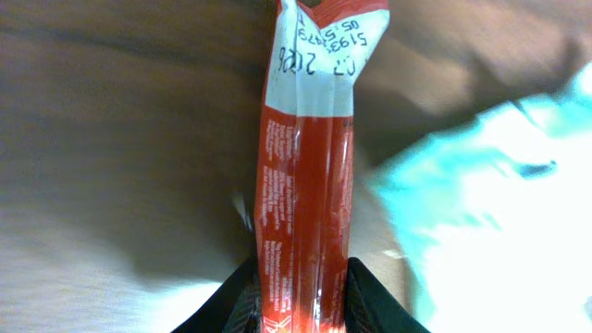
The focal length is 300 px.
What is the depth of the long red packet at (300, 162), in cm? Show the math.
Real span: about 2.2 cm
Edges: (259, 156), (351, 170)
Span in the image = sqrt((351 - 259)^2 + (170 - 156)^2) = 93 px
Depth = focal length * real span / span in the image = 300 * 2.2 / 93 = 7.1 cm
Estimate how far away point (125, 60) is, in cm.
6.7
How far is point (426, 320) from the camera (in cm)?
12.6
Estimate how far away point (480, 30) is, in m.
0.086
